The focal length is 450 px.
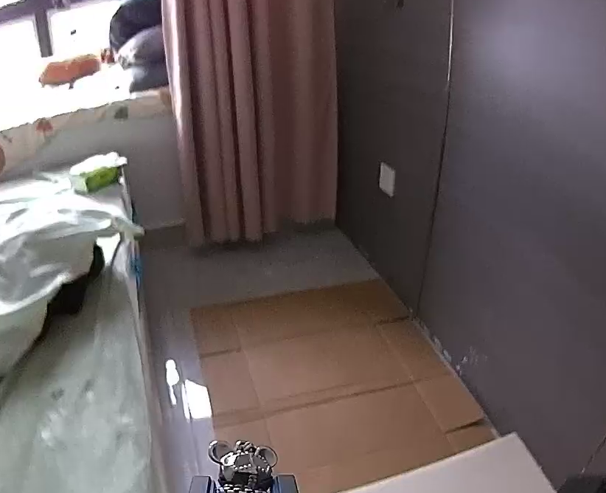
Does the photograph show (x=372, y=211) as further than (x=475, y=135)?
Yes

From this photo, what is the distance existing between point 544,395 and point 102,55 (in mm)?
2247

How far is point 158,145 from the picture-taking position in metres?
1.608

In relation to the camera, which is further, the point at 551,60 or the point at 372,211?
the point at 372,211

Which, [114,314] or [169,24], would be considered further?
[169,24]

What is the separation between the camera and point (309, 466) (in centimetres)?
92.6

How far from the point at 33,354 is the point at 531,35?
1085 millimetres

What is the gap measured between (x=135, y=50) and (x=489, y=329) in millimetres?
1483

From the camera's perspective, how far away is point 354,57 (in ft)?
4.925

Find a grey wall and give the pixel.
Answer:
[605,154]

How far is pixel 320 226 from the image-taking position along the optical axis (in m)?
1.966

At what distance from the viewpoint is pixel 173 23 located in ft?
4.346

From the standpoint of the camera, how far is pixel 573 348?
784 millimetres

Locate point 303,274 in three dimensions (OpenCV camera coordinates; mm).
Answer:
(1, 99, 1635)

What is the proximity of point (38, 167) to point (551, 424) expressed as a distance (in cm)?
176.6

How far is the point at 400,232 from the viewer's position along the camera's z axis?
1452mm

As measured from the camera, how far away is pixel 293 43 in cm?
149.4

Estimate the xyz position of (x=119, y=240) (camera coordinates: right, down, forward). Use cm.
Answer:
(-40.1, -2.5, 95.3)
